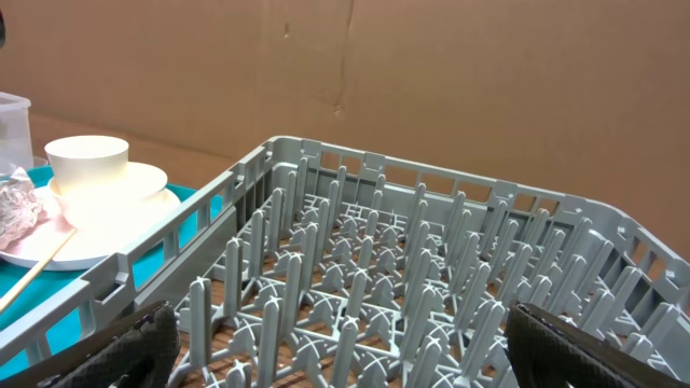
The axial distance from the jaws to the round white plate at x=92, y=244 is 21.8 cm.
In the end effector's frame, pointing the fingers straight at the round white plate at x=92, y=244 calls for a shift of 24.9 cm to the left and 11.8 cm down.
